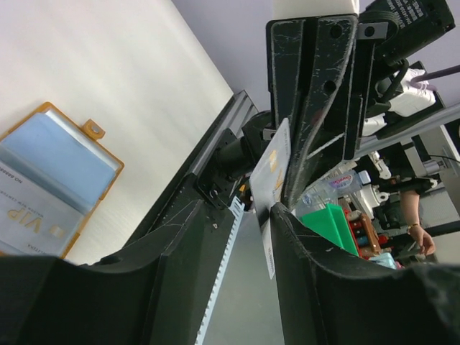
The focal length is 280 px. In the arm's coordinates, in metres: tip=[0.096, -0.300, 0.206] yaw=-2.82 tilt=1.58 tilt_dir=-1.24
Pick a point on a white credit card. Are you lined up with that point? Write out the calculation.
White credit card: pixel (269, 174)
Spot straight below the gripper: (235, 209)
Offset right in the picture ≈ -0.002 m
Offset up in the picture ≈ 0.009 m
Picture right, in the arm's axes = (cos(yaw), sin(yaw)) = (cos(-2.82), sin(-2.82)) = (-0.949, -0.316)
Picture up, in the arm's axes = (-sin(yaw), cos(yaw)) = (0.316, -0.949)
Move = offset right × picture right + offset up × picture up = -0.002 × (-0.949, -0.316) + 0.009 × (0.316, -0.949) = (0.005, -0.008) m
New position = tip + move = (0.096, -0.300) + (0.005, -0.008) = (0.101, -0.308) m
Length of the move = √(0.005² + (-0.008)²) = 0.009 m
Lined up (within 0.02 m)? 0.009 < 0.02, so yes
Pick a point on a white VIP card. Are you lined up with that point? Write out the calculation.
White VIP card: pixel (39, 224)
Spot straight below the gripper: (235, 209)
Offset right in the picture ≈ -0.043 m
Offset up in the picture ≈ 0.036 m, after correcting for the viewing angle (in raw pixels, the point is below the landing spot)
Picture right, in the arm's axes = (cos(yaw), sin(yaw)) = (cos(-2.82), sin(-2.82)) = (-0.949, -0.316)
Picture up, in the arm's axes = (-sin(yaw), cos(yaw)) = (0.316, -0.949)
Move = offset right × picture right + offset up × picture up = -0.043 × (-0.949, -0.316) + 0.036 × (0.316, -0.949) = (0.052, -0.021) m
New position = tip + move = (0.096, -0.300) + (0.052, -0.021) = (0.148, -0.321) m
Length of the move = √(0.052² + (-0.021)²) = 0.056 m
Lined up (within 0.02 m)? 0.056 ≥ 0.02, so no
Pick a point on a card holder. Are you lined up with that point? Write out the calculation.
Card holder: pixel (60, 172)
Spot straight below the gripper: (235, 209)
Offset right in the picture ≈ -0.048 m
Offset up in the picture ≈ 0.090 m
Picture right, in the arm's axes = (cos(yaw), sin(yaw)) = (cos(-2.82), sin(-2.82)) = (-0.949, -0.316)
Picture up, in the arm's axes = (-sin(yaw), cos(yaw)) = (0.316, -0.949)
Move = offset right × picture right + offset up × picture up = -0.048 × (-0.949, -0.316) + 0.090 × (0.316, -0.949) = (0.074, -0.070) m
New position = tip + move = (0.096, -0.300) + (0.074, -0.070) = (0.170, -0.370) m
Length of the move = √(0.074² + (-0.070)²) = 0.102 m
Lined up (within 0.02 m)? 0.102 ≥ 0.02, so no
